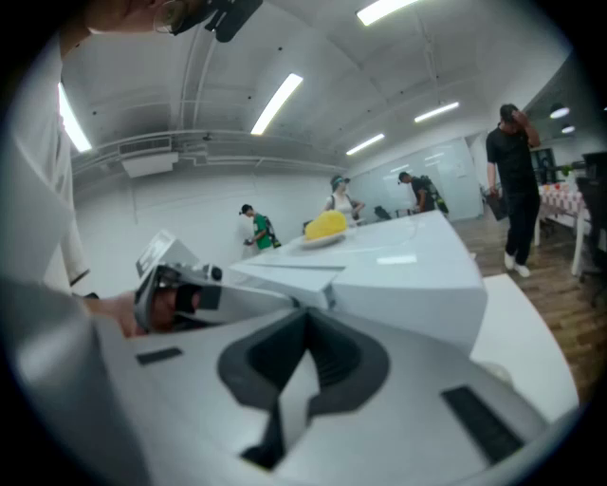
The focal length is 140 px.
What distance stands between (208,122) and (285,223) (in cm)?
289.2

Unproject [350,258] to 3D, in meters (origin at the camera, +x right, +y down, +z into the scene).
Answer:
(0.046, 0.021, 0.146)

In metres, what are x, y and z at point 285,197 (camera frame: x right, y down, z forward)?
(-0.562, -1.112, 3.769)

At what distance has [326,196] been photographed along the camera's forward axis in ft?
15.788

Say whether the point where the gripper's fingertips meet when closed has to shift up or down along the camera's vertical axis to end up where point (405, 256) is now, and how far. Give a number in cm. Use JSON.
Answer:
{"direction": "up", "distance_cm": 3.8}

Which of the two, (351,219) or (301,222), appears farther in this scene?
(301,222)

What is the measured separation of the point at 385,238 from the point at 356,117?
504.6cm

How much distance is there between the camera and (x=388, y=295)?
0.252 ft

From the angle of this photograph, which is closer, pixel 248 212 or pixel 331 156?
pixel 248 212

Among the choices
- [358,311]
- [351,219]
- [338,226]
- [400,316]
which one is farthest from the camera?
[351,219]

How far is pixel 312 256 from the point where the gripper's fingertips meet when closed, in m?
0.106

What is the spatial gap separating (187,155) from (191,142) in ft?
1.114

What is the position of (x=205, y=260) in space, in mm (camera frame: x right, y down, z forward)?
(-1959, 420, 2409)

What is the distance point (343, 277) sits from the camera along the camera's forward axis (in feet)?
0.352

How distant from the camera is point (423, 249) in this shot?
105 millimetres

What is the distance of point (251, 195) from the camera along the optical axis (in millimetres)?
3194

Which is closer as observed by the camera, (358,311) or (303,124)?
(358,311)

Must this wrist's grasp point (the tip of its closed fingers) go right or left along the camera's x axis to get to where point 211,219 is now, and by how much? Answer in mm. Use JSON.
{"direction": "left", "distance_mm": 1918}

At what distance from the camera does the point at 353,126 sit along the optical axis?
3711 millimetres

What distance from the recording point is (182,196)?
7.366 feet

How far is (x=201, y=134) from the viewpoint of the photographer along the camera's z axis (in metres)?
2.102

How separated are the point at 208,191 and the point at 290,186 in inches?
85.26

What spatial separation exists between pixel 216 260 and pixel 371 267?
3080 mm

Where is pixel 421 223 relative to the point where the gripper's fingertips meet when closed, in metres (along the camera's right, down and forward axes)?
(0.196, -0.078, 0.090)

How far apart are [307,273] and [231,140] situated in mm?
3555

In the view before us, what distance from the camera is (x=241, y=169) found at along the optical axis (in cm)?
310.2

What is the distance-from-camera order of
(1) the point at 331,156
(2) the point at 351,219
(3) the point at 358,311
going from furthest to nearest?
(1) the point at 331,156 → (2) the point at 351,219 → (3) the point at 358,311
